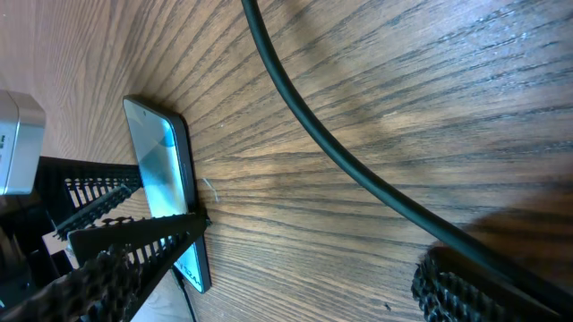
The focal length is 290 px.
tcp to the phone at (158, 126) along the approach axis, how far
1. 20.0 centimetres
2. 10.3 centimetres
2.

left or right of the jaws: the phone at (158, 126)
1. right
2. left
2.

